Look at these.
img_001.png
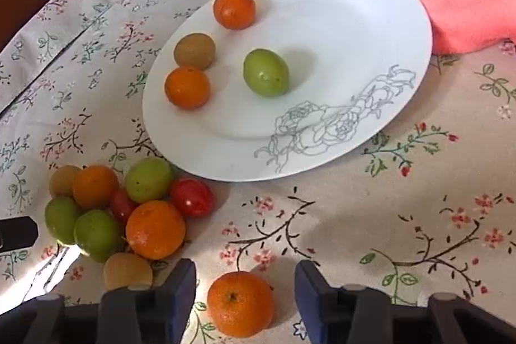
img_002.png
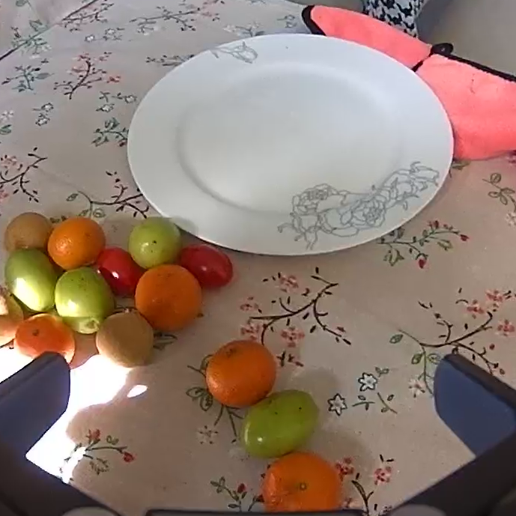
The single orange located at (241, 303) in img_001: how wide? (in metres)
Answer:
Roughly 0.032 metres.
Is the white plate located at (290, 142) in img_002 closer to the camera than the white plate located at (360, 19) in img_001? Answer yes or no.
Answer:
No.
